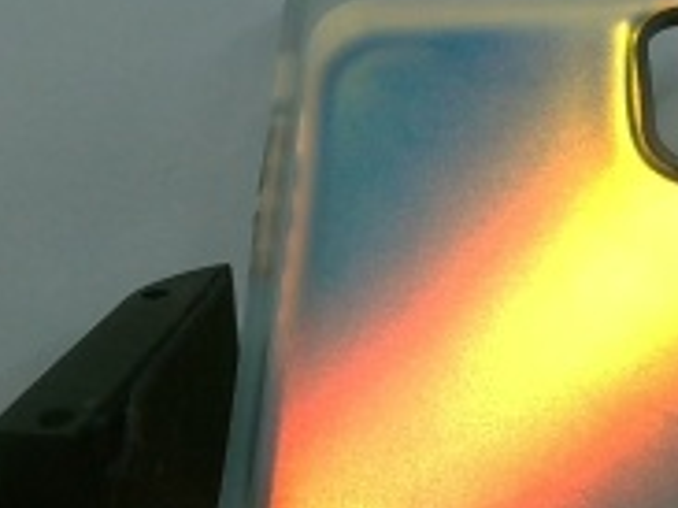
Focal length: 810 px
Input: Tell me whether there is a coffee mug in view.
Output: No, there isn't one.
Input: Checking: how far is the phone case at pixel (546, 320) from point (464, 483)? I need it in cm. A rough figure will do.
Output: Close to 2cm.
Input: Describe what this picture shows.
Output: A dark gripper finger sits beside a shiny, phone-like object with a clear edge and a bright yellow, orange and blue sheen, on a plain grey surface.
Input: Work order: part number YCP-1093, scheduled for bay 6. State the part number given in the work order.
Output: The part number is YCP-1093.
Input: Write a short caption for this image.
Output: Iridescent phone case beside a dark gripper finger
